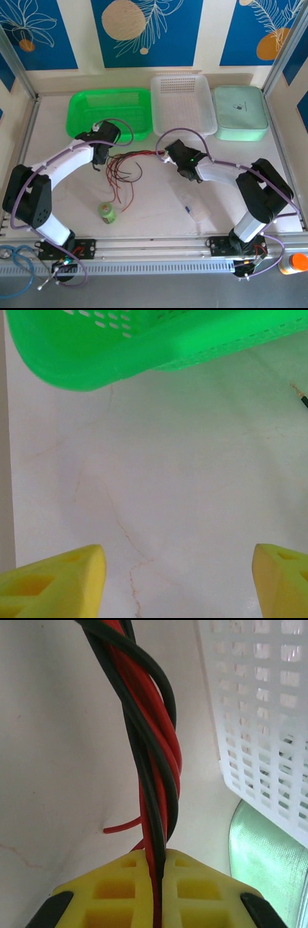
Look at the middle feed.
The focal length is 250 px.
Input: In the direction the gripper is pointing, how far off is the green basket at column 161, row 342?
A) 1.6 inches
B) 8.6 inches
C) 4.9 inches
D) 2.9 inches
Output: A
Input: How do I reposition the tool tip sideways and up or down so it's aimed at the green basket at column 161, row 342?
A) left: 0.3 inches, then up: 2.8 inches
B) left: 0.3 inches, then down: 2.8 inches
Output: A
